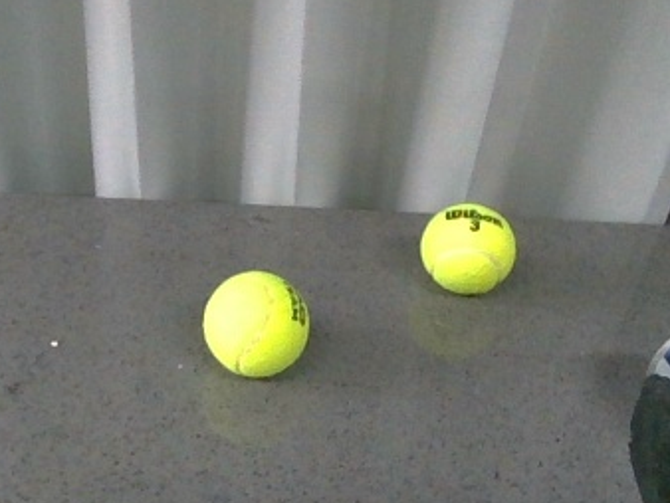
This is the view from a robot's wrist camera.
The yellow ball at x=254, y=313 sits 38 cm from the gripper's fingertips.
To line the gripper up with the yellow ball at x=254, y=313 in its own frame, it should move 1 cm right and 21 cm down.
